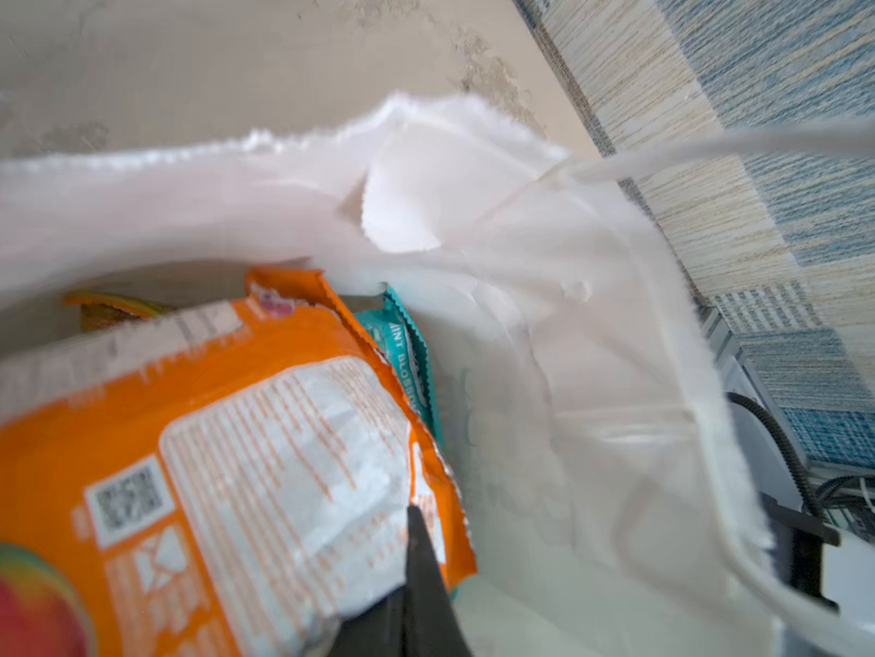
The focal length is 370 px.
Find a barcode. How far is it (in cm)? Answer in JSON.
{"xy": [129, 500], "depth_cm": 6.6}
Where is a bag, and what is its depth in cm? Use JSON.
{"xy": [428, 199], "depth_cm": 9.8}
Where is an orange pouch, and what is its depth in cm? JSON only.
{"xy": [93, 471], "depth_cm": 6.7}
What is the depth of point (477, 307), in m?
0.14
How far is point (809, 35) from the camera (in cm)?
33.5
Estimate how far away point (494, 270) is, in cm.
12.5
